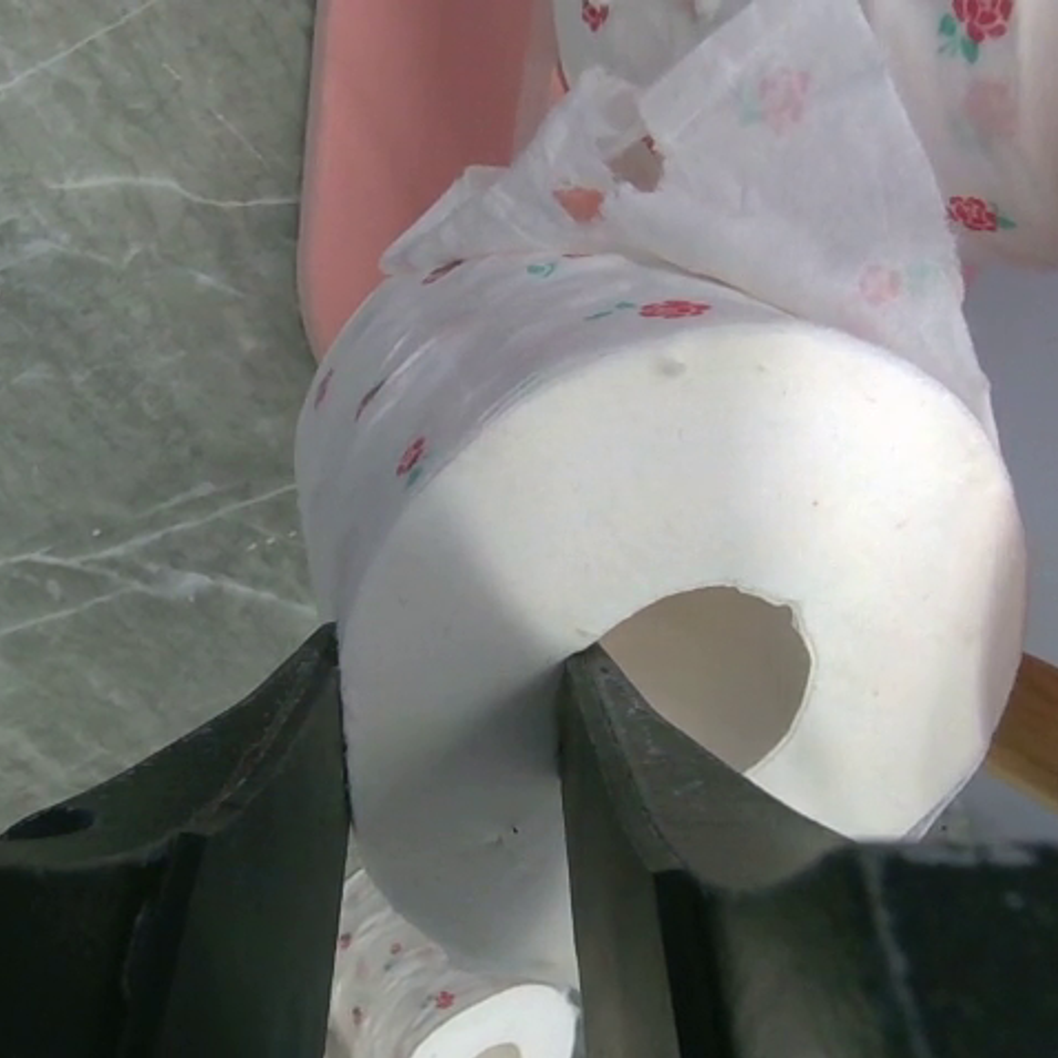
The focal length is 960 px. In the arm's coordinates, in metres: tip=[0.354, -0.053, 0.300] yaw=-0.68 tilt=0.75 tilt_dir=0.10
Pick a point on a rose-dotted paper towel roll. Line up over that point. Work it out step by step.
Rose-dotted paper towel roll: pixel (421, 1012)
Where the gripper would land: (467, 649)
Error right in the image ≈ 0.085 m, after correcting for the viewing angle (in raw pixels, the point is left of the landing spot)
Error up in the image ≈ -0.307 m
Image right, in the arm's axes = (cos(yaw), sin(yaw)) = (cos(-0.68), sin(-0.68)) = (0.778, -0.629)
Image up, in the arm's axes = (-sin(yaw), cos(yaw)) = (0.629, 0.778)
Move = error right · image right + error up · image up = 0.085 · (0.778, -0.629) + (-0.307) · (0.629, 0.778) = (-0.127, -0.292) m
New position = tip + move = (0.354, -0.053) + (-0.127, -0.292) = (0.227, -0.345) m
Distance to move = √((-0.127)² + (-0.292)²) = 0.318 m
Lined up already (within 0.02 m)? 0.318 ≥ 0.02, so no
